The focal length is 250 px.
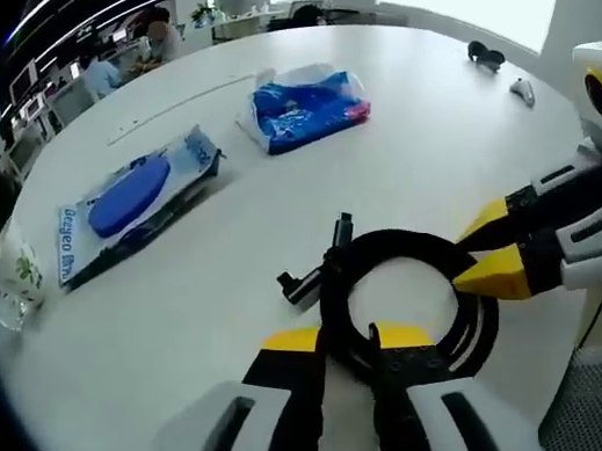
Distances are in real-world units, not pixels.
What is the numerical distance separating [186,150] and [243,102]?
0.429 ft

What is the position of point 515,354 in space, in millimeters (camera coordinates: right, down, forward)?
(132, 85, 95)

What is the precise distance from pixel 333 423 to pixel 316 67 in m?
0.34

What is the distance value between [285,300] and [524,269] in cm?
13.1

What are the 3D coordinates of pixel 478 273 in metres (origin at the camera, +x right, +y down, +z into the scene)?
(0.094, 0.026, 0.105)

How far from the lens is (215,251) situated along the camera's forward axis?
16.6 centimetres

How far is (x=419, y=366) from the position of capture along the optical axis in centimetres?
6.7

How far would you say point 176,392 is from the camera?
0.353ft

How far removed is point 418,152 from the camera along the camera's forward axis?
0.714 ft

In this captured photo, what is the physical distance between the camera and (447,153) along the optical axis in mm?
216

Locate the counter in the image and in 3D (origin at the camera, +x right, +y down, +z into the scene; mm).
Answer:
(443, 133), at (164, -109, 239)

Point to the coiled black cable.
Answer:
(408, 296)

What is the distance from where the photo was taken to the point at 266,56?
19.17 inches

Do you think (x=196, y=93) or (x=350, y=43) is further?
(x=350, y=43)

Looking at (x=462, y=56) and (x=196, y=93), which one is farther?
(x=462, y=56)

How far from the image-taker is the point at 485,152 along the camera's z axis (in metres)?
0.22

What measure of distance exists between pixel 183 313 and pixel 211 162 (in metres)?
0.12

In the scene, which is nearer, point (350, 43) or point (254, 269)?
point (254, 269)

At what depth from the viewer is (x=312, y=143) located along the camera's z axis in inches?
9.20
